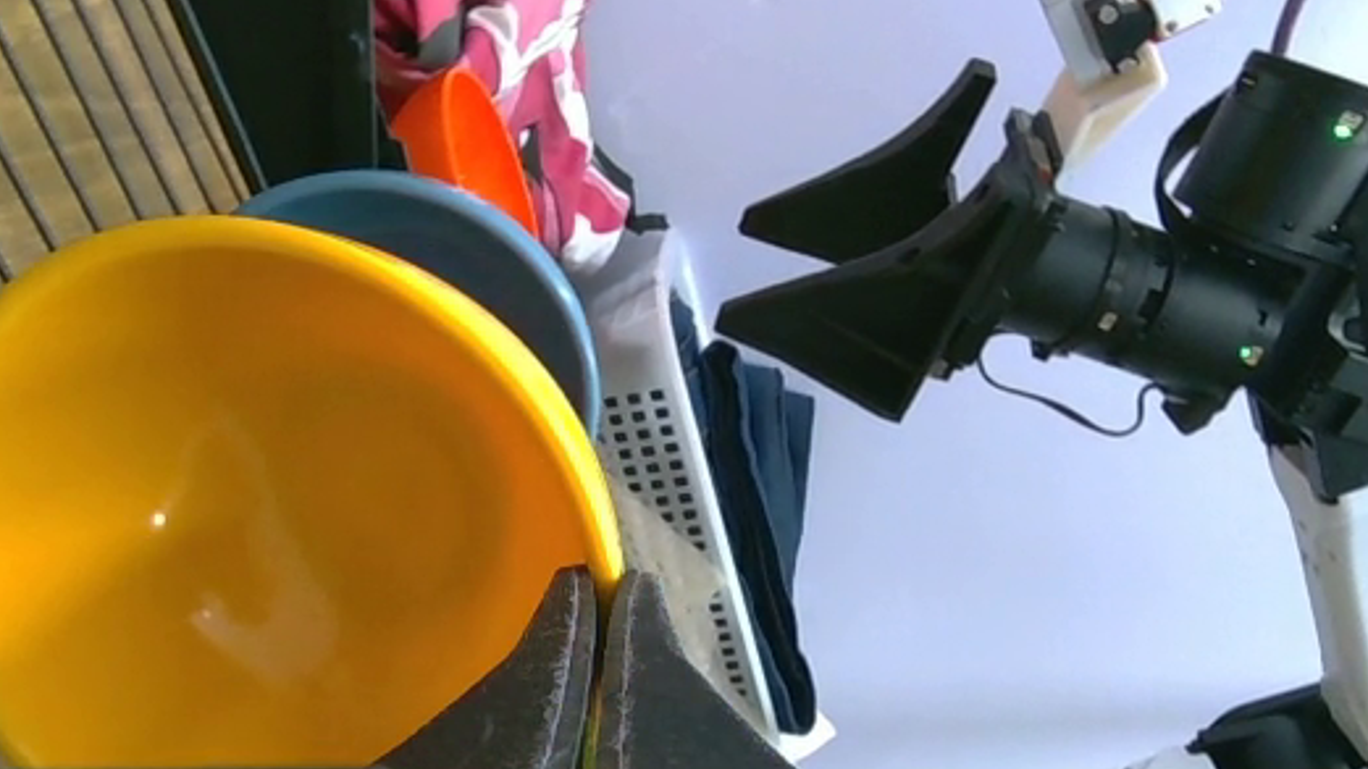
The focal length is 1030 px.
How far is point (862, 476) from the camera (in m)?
0.83
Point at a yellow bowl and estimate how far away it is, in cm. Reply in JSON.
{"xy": [248, 492], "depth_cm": 17.0}
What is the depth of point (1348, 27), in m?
0.65
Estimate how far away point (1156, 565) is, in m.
0.84
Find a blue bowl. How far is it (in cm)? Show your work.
Location: (424, 221)
Opposite edges: (311, 177), (594, 353)
Span in pixels = √((594 − 311)² + (353 − 177)²) = 333 px
Real span ≈ 8.2 cm
Depth = focal length × real span / span in pixels = 1030 × 8.2 / 333 = 25.4 cm
